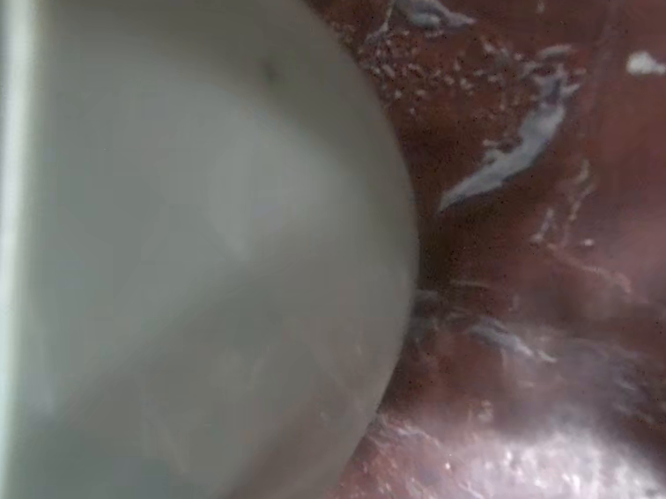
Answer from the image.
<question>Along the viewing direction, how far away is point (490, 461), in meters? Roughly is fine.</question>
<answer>0.13 m</answer>
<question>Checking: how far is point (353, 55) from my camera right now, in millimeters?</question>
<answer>138 mm</answer>
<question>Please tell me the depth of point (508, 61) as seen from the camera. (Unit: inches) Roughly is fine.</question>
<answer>4 in</answer>
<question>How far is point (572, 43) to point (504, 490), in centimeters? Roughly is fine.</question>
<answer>8 cm</answer>
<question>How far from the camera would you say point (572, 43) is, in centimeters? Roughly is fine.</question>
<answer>10 cm</answer>
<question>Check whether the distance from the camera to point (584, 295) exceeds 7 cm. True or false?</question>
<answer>true</answer>
